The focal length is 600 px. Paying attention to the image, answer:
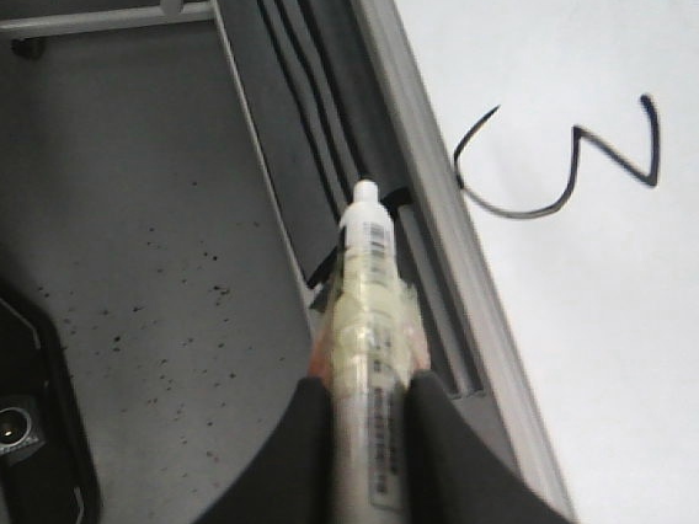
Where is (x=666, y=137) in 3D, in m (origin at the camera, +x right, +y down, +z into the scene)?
(0.129, -0.051, 0.243)

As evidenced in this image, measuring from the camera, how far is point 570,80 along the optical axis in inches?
10.39

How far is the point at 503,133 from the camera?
28.3 centimetres

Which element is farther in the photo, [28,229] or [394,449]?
[28,229]

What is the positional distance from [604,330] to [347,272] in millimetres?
168

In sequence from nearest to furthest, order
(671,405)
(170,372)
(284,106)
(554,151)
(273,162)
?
(671,405)
(554,151)
(284,106)
(273,162)
(170,372)

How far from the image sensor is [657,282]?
24.7 centimetres

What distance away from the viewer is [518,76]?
0.28 meters

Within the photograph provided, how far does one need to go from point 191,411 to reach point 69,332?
0.23 m

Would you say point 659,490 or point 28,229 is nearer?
point 659,490

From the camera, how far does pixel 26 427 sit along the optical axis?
2.578ft

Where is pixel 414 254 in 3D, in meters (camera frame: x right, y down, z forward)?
(0.046, -0.006, 0.426)

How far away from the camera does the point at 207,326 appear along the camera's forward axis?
3.499 feet

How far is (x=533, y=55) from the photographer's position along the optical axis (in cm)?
27.3

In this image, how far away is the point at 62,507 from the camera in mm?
824

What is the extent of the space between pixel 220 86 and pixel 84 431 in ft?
2.19
